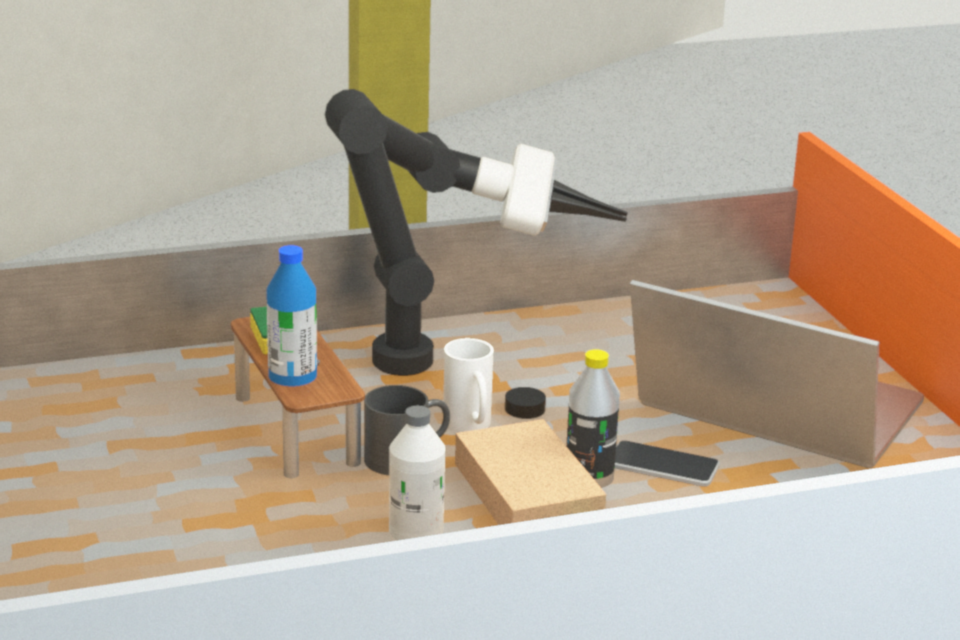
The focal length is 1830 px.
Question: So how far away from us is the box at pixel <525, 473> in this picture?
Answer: around 2.33 meters

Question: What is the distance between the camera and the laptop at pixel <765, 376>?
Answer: around 2.45 meters

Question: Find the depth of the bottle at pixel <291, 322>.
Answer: around 2.34 meters

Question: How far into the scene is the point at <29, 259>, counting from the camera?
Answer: around 5.20 meters

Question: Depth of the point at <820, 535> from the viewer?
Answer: around 1.88 meters

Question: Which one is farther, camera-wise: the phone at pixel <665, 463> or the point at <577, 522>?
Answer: the phone at pixel <665, 463>

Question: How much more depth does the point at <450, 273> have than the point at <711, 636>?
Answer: around 0.93 meters

